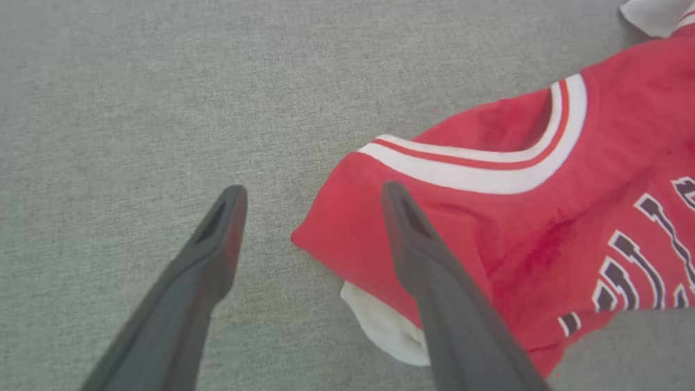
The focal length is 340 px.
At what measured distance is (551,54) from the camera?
23.2 centimetres

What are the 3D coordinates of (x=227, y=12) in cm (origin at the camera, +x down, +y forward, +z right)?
(-12.8, 22.4, -8.4)

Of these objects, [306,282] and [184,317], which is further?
[306,282]

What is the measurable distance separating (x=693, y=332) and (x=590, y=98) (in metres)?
0.141

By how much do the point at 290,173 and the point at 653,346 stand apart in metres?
0.215

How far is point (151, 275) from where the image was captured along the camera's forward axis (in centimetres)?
16.5

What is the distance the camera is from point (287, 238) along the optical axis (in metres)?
0.176

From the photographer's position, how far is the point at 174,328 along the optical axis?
62 millimetres

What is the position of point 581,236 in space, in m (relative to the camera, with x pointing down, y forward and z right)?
(0.019, 0.165, 0.110)

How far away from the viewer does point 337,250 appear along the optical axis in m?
0.155

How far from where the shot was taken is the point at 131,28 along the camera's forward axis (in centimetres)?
21.4

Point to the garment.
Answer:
(584, 206)

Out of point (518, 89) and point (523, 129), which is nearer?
point (523, 129)

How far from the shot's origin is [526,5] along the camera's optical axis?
0.249 metres

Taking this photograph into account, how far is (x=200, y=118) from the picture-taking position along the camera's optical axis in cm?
19.3

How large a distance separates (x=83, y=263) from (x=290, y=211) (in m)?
0.106

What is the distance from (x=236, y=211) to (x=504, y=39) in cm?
23.0

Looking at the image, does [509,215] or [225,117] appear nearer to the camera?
[509,215]
